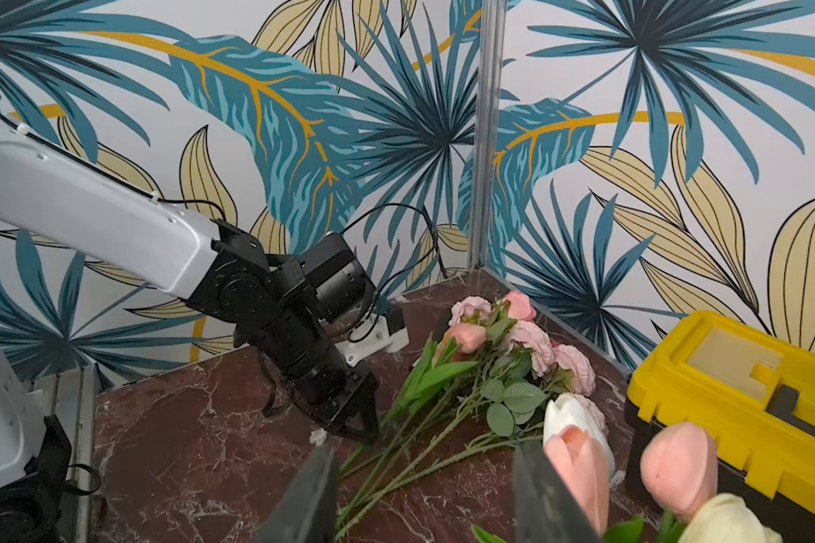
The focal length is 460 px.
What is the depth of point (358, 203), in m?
0.873
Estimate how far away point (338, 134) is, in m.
0.806
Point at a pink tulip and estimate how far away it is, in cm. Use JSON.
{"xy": [678, 463], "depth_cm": 22.9}
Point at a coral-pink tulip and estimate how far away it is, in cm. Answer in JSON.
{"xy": [519, 304], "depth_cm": 72.0}
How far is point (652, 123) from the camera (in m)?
0.672
